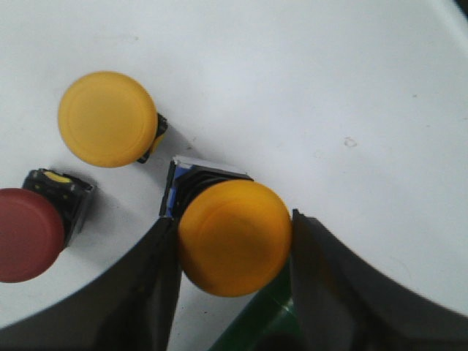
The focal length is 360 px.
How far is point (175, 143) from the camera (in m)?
0.225
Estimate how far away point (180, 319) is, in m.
0.231
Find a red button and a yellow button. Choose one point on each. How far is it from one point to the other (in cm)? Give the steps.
Red button: at (31, 227), depth ≈ 14.4 cm
Yellow button: at (107, 120), depth ≈ 14.5 cm
Offset in the image plane ≈ 5.2 cm
Depth offset = 14.5 - 14.4 = 0.1 cm
Straight-line distance = √(offset in the image plane² + depth offset²) = √(5.2² + 0.1²) = 5.2 cm
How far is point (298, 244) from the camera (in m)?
0.119
